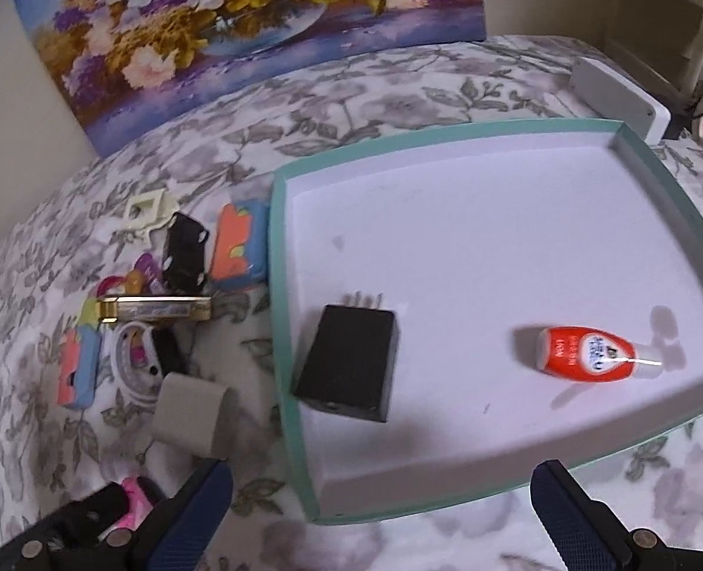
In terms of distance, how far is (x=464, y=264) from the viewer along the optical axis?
0.209m

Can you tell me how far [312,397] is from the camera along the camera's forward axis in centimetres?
15.8

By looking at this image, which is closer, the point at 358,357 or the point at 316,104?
the point at 358,357

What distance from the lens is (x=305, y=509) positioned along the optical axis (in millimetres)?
142

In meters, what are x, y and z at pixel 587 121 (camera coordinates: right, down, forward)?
(0.185, -0.146, 0.228)

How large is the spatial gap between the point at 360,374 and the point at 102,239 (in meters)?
0.335

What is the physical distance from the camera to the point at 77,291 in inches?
11.88

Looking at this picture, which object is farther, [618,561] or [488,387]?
[488,387]

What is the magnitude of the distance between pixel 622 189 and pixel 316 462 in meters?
0.291

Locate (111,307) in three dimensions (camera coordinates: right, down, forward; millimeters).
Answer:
(-152, 6, 193)

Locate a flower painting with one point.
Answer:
(248, 17)

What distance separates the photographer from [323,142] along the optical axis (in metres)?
0.307

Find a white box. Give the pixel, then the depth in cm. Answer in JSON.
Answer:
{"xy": [619, 89], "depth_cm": 23.7}

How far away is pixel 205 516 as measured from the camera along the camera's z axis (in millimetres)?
78

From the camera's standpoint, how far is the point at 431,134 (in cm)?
24.3

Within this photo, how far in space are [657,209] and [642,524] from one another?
8.93 inches

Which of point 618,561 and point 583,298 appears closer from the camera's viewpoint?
point 618,561

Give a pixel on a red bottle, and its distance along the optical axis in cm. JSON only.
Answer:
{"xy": [586, 352], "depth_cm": 14.6}

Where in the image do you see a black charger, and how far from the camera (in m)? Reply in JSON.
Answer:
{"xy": [348, 361], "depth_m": 0.164}

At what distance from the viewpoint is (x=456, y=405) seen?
0.551ft

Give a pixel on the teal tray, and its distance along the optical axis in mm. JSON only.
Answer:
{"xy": [278, 294], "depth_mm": 198}

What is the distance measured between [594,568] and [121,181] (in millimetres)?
536
